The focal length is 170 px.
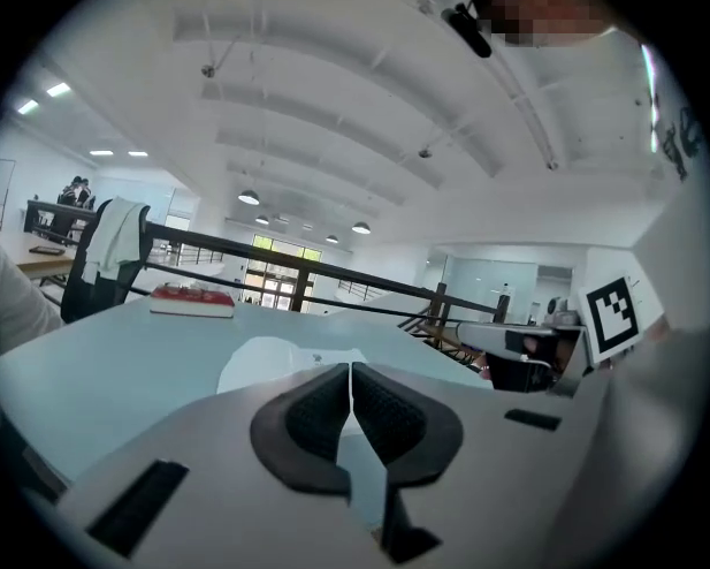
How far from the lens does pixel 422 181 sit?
12.851 feet

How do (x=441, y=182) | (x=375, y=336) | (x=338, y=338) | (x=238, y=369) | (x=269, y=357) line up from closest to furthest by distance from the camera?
(x=238, y=369), (x=269, y=357), (x=338, y=338), (x=375, y=336), (x=441, y=182)

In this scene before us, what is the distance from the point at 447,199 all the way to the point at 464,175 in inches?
29.61

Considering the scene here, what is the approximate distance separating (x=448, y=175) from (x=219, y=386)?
4840 mm

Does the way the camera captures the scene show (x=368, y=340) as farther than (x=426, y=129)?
No

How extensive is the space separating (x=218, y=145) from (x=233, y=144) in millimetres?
515

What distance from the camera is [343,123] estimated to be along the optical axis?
2.661m

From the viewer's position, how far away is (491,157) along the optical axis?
2.306m

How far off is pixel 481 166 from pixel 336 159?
327.0cm

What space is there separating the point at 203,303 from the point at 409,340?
2.867ft

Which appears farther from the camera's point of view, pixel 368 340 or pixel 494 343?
pixel 368 340

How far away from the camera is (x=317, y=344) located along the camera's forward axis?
0.536m

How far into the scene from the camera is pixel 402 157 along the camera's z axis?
10.867 ft

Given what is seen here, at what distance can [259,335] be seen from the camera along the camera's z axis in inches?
18.74

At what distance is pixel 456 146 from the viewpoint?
2481 millimetres

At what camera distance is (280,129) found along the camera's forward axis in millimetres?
2859

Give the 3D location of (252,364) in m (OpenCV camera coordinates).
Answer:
(-0.224, 0.177, 0.327)

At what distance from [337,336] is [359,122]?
382.1cm

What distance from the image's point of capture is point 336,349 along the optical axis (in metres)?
0.533

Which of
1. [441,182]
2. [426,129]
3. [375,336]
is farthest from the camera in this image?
[441,182]

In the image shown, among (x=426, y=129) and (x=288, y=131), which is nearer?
(x=426, y=129)

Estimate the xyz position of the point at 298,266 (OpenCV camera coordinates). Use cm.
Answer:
(-32.5, -10.3, 96.6)

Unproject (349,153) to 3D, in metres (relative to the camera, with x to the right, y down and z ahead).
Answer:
(-0.119, -3.105, 3.530)
